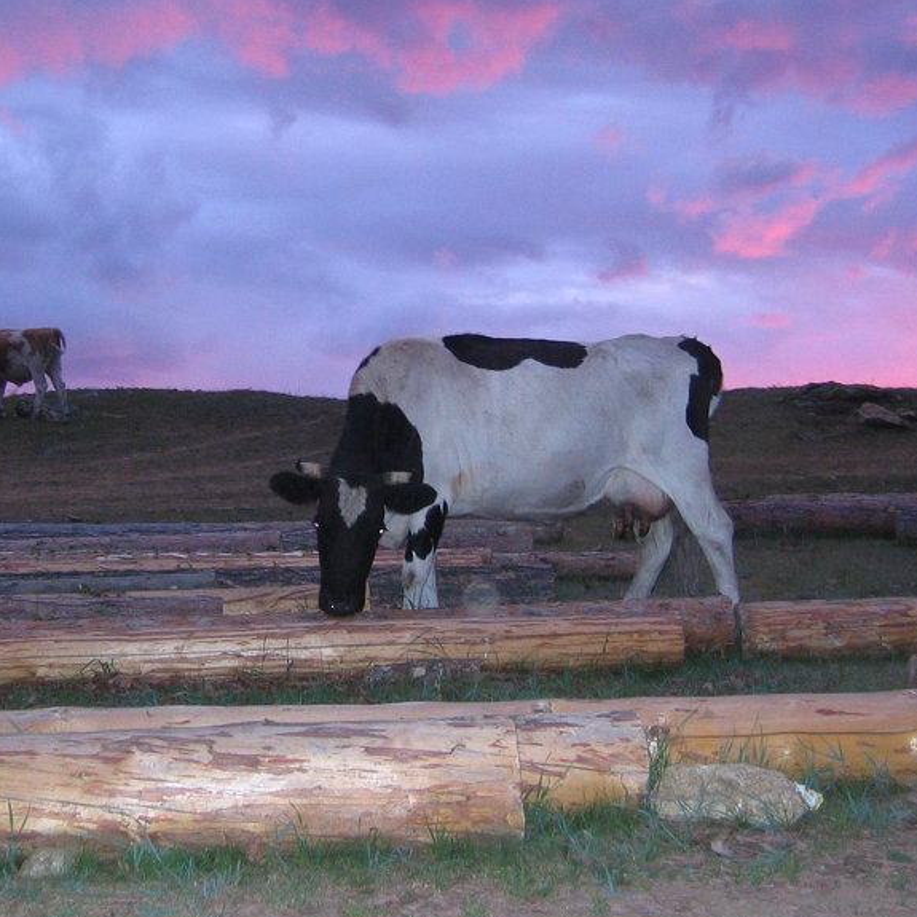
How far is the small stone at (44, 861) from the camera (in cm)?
552.0
